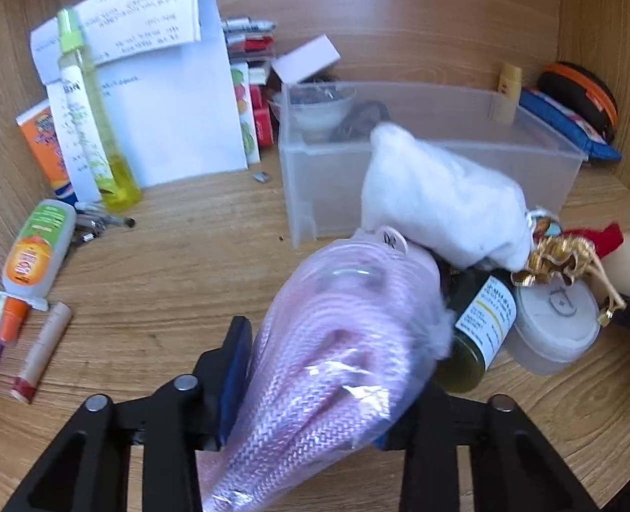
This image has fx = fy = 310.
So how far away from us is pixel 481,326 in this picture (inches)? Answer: 4.6
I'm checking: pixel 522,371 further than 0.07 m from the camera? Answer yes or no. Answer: Yes
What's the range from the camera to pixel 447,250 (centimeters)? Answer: 13.5
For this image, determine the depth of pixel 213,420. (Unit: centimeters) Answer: 6.7
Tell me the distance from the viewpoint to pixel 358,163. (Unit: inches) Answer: 6.9
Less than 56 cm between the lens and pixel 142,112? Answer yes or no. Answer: Yes
